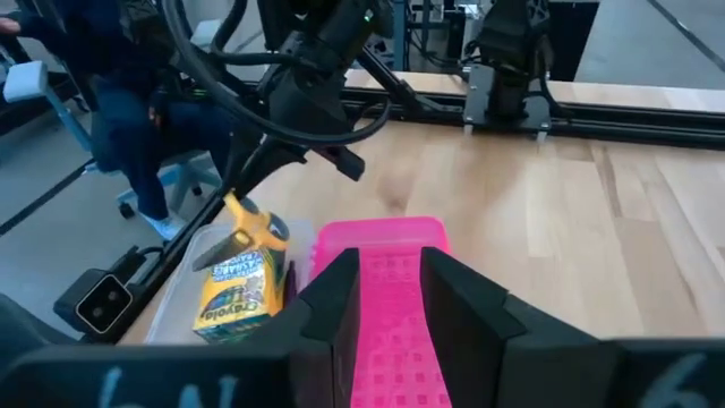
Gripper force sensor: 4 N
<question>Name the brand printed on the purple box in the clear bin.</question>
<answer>The box is yellow and green; it says Crayola.</answer>
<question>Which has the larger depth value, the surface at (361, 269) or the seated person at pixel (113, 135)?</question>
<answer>seated person at pixel (113, 135)</answer>
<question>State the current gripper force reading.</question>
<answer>4 N</answer>
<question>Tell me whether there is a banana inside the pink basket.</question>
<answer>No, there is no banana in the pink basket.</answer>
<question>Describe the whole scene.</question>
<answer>Dark gripper fingers point toward a bright pink plastic basket on a light wooden table. Beside it, a clear bin holds a Crayola box and a yellow-handled tool that looks like scissors. Black robotic equipment and cables stand behind them, and a person in dark clothes sits on a chair at the left.</answer>
